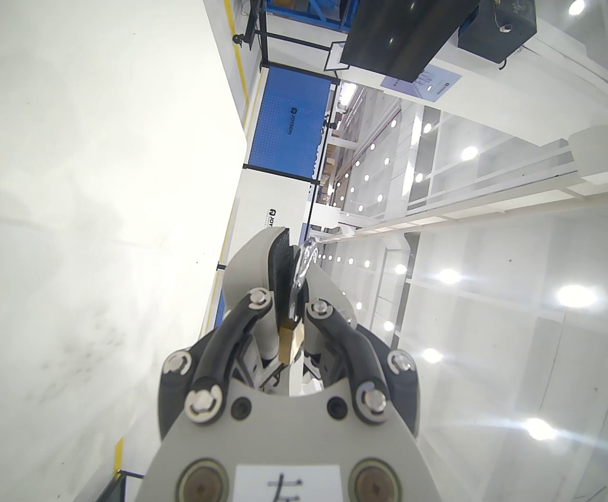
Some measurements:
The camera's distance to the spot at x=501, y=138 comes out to 511 centimetres.
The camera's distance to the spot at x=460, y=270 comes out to 646 centimetres.
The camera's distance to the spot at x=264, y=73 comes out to 308 centimetres.
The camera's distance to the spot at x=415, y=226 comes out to 789 centimetres.
